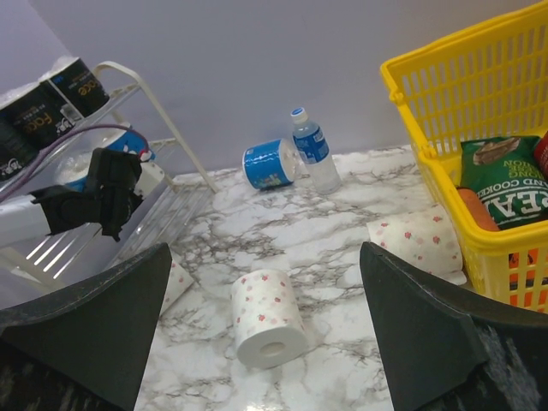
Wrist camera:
Prompt: Counting the green packet at x=501, y=170 and the white red-dotted paper towel roll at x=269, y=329, how many lie further right in the image than the white red-dotted paper towel roll: one or none? Answer in JSON.
Response: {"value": "one"}

Prompt: Scanning this photo from bottom to top, which do you reach first, the white red-dotted paper towel roll or the green packet at x=501, y=170? Answer in JSON.
Response: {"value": "the white red-dotted paper towel roll"}

Prompt: If someone who confuses left with right were asked to point at the object on the left here, which would they point at, the white red-dotted paper towel roll or the green packet at x=501, y=170? Answer in JSON.
Response: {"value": "the green packet"}

